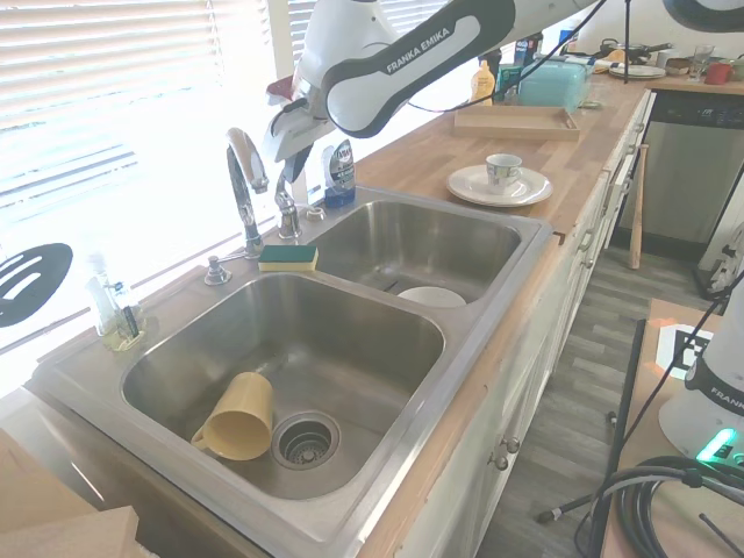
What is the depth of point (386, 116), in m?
0.585
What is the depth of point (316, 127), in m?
0.764
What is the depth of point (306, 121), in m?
0.715
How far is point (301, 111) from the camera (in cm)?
71.3
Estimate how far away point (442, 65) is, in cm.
52.8
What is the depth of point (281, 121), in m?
0.681
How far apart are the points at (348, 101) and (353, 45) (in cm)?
11.5
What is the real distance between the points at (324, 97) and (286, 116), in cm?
10.9
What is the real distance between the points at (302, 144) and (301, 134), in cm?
2.8
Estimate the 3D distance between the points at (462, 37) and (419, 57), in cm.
5.2
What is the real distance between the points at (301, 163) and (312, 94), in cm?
16.4
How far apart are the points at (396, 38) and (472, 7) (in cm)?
16.6
